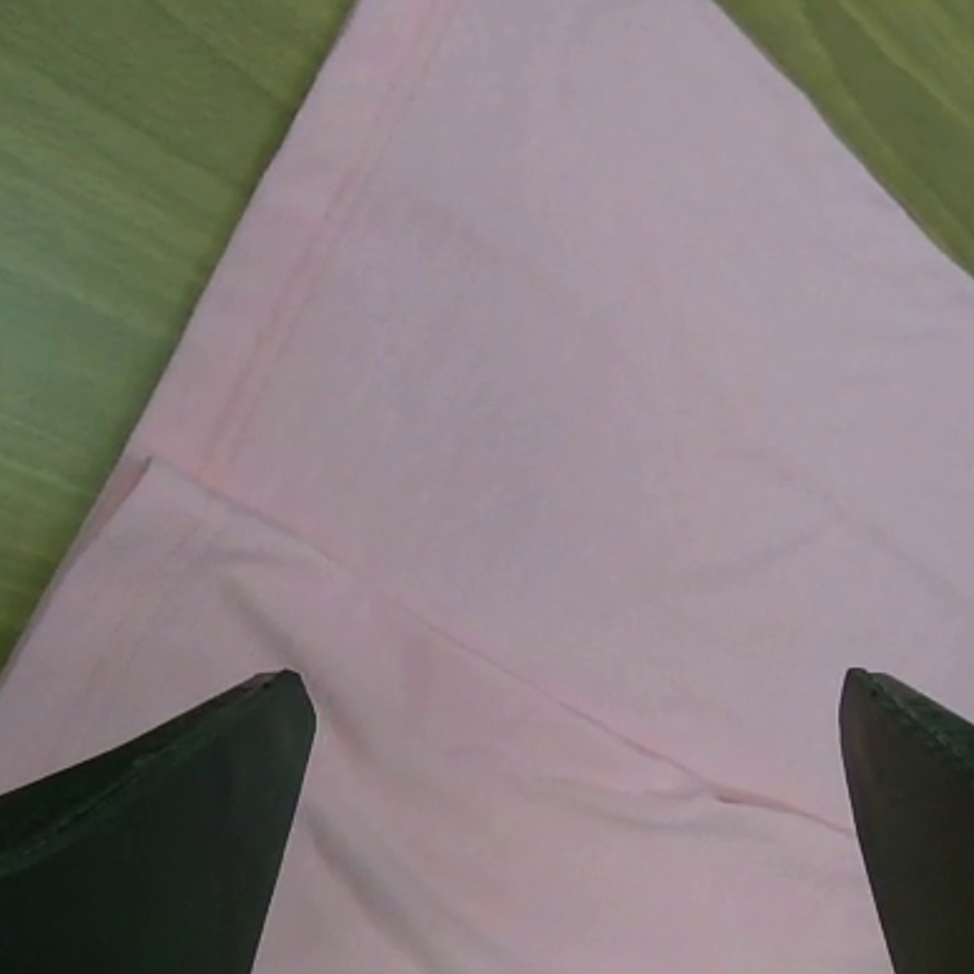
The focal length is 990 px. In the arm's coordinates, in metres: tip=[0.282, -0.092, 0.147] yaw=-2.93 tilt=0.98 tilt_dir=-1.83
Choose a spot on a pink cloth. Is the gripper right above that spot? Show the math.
Pink cloth: pixel (581, 422)
Going straight down, the gripper lands at: (306, 626)
Offset right in the image ≈ 0.084 m
Offset up in the image ≈ 0.058 m
Image right, in the arm's axes = (cos(yaw), sin(yaw)) = (cos(-2.93), sin(-2.93)) = (-0.978, -0.210)
Image up, in the arm's axes = (-sin(yaw), cos(yaw)) = (0.210, -0.978)
Move = offset right × image right + offset up × image up = 0.084 × (-0.978, -0.210) + 0.058 × (0.210, -0.978) = (-0.070, -0.074) m
Target = tip + move = (0.282, -0.092) + (-0.070, -0.074) = (0.212, -0.166) m
Distance to move = √((-0.070)² + (-0.074)²) = 0.102 m
Lined up (within 0.02 m)? 0.102 ≥ 0.02, so no
